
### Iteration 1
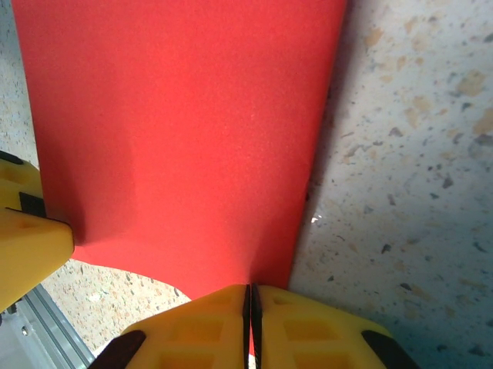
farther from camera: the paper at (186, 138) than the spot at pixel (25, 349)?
No.

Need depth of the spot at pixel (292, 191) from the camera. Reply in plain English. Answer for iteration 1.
Close to 7.7 centimeters.


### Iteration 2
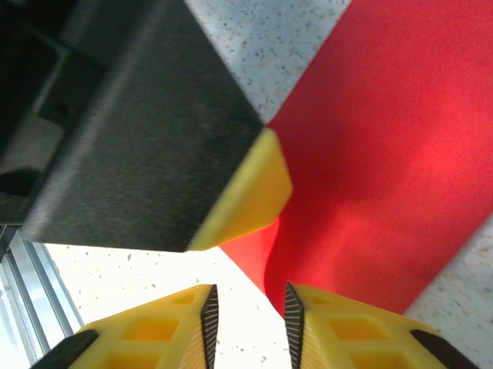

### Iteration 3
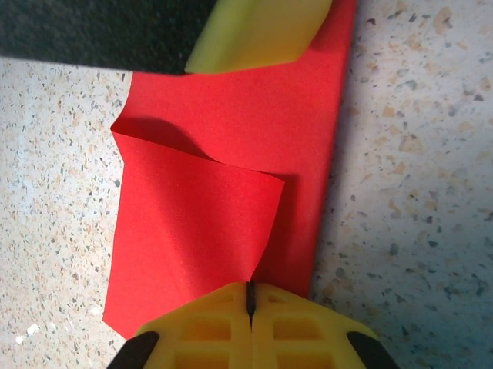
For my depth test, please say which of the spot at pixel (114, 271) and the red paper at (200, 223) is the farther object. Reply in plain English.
The spot at pixel (114, 271) is the farther one.

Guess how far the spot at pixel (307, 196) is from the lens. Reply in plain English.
Roughly 8.7 centimeters from the viewpoint.


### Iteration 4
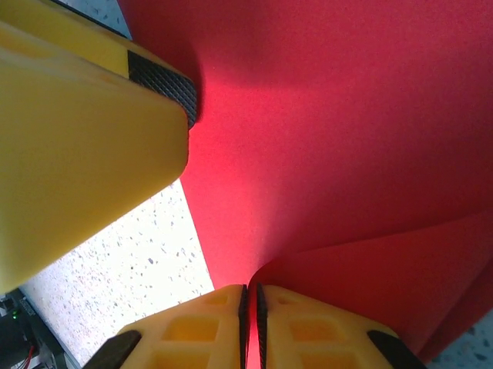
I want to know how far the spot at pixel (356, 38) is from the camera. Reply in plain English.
About 6.1 centimeters.

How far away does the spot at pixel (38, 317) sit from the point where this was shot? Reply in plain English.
37.6 centimeters, roughly.

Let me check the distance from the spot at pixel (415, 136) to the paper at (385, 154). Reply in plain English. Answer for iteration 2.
Around 1.2 centimeters, point to point.


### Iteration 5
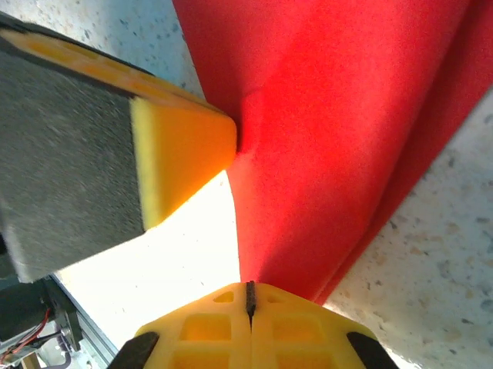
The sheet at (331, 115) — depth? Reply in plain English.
7.8 centimeters from the camera.

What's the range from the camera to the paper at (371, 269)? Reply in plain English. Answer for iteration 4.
7.0 centimeters.


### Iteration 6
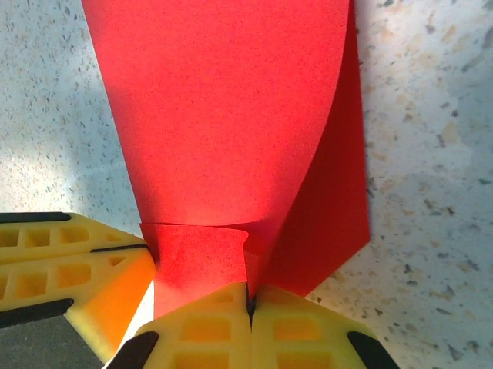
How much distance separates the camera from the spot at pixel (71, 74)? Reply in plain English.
Around 15.0 centimeters.

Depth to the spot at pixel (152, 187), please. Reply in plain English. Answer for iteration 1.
I'd estimate 10.3 centimeters.

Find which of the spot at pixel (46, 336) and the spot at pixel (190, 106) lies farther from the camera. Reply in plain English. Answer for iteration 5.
The spot at pixel (46, 336).

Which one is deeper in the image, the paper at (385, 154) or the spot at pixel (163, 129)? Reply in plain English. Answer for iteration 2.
It's the paper at (385, 154).

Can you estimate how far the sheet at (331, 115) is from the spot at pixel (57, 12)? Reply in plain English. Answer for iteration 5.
Best guess: 18.3 centimeters.

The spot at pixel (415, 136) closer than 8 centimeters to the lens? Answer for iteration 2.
No.

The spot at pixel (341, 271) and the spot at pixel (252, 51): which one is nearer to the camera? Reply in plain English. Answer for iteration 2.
Pretty sure it's the spot at pixel (341, 271).

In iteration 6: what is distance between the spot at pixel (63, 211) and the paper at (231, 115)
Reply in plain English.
I'd say 16.9 centimeters.

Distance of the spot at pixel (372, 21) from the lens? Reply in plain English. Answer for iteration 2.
That's 13.3 centimeters.

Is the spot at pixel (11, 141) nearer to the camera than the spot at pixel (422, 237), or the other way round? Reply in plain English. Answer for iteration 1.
It's the spot at pixel (422, 237).

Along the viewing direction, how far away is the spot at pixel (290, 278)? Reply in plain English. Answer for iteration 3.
Close to 9.0 centimeters.

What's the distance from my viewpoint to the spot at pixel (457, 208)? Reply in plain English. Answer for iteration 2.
Roughly 10.6 centimeters.

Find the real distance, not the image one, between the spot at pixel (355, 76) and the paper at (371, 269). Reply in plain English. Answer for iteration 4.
My estimate is 4.3 centimeters.

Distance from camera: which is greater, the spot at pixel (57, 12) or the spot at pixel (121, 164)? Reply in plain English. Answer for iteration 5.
It would be the spot at pixel (57, 12).

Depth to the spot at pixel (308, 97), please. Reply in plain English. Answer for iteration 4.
It's 7.1 centimeters away.

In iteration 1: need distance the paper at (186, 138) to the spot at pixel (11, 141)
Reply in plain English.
roughly 21.6 centimeters

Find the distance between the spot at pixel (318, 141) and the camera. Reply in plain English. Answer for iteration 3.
8.5 centimeters.

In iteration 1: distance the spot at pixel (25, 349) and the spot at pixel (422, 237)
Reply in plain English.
That's roughly 42.4 centimeters.

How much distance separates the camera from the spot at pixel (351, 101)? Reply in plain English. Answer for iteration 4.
The camera is 6.5 centimeters from the spot at pixel (351, 101).

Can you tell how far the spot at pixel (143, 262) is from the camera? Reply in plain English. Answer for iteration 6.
It's about 12.1 centimeters away.

